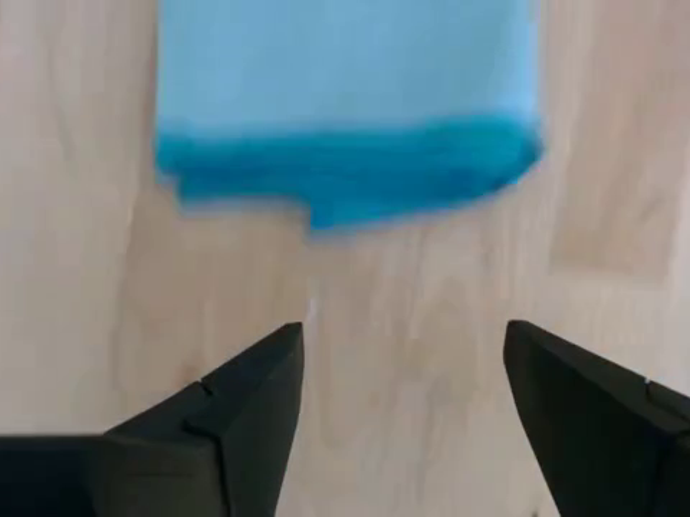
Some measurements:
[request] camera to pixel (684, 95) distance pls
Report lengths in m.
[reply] 0.167
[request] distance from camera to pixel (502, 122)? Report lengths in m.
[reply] 0.158
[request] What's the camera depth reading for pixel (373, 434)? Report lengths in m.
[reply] 0.157
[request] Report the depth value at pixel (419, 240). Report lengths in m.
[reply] 0.157
